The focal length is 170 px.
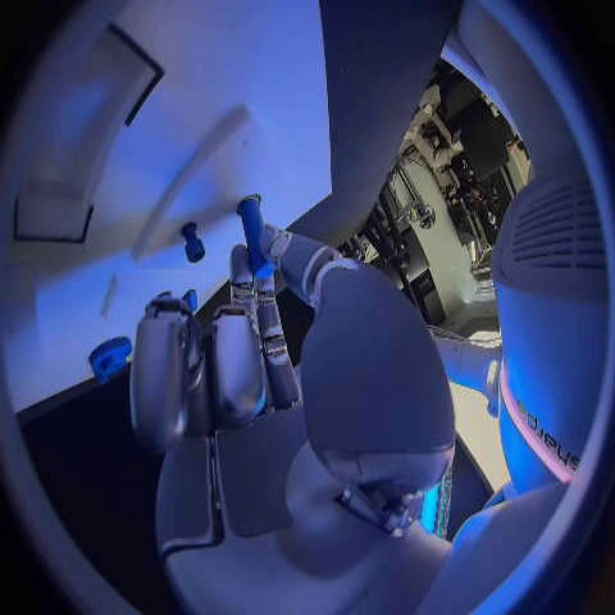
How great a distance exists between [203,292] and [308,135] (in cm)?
20.3

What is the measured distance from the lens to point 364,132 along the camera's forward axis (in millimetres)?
133

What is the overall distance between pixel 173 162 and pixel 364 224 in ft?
1.969

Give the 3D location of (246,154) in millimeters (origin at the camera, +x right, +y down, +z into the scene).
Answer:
(-36, -78, 89)

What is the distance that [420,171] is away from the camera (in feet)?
6.619

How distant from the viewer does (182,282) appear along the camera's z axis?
6.16 inches

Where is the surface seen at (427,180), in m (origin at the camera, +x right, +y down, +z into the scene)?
(1.967, -1.615, 2.023)

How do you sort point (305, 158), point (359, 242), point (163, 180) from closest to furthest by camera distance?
1. point (163, 180)
2. point (305, 158)
3. point (359, 242)

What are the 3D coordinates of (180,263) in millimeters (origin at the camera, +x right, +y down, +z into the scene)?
(-110, -31, 129)

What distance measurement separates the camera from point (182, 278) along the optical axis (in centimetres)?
15.2

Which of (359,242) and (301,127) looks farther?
(359,242)

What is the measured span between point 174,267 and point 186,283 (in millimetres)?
39

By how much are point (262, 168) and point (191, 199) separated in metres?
0.053

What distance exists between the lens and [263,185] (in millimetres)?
125

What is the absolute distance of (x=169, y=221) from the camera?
86 millimetres

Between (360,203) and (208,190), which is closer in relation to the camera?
(208,190)

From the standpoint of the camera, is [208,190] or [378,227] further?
[378,227]

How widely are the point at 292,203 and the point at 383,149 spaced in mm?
142

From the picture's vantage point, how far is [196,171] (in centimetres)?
7.4

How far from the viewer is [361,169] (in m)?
0.204

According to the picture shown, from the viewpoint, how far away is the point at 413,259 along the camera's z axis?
1268mm

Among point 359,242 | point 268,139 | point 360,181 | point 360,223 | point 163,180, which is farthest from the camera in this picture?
point 359,242

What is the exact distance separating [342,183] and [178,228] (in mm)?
206
